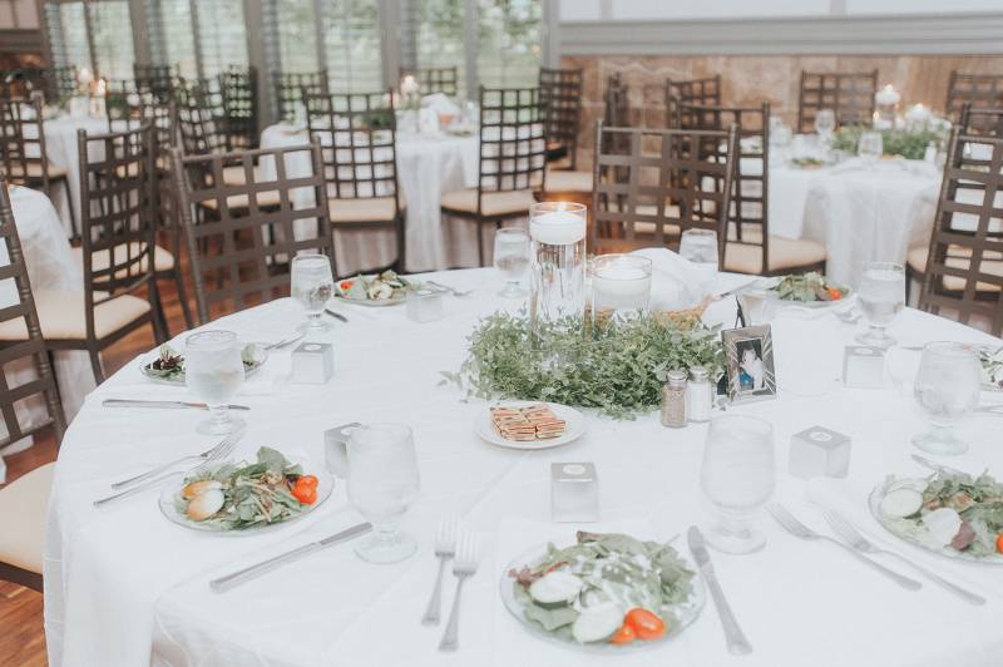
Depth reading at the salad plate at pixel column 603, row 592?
Close to 4 feet.

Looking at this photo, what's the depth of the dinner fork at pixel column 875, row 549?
I'd say 5 feet.

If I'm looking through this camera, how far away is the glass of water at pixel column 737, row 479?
It's about 5 feet away.

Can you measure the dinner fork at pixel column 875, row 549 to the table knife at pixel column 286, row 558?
Approximately 2 feet.

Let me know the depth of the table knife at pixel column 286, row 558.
The depth is 5 feet.

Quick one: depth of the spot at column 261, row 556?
Maybe 5 feet.

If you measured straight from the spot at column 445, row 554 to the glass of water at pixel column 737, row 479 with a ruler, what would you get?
They're about 1 foot apart.

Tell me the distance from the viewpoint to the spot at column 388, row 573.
5 feet from the camera.

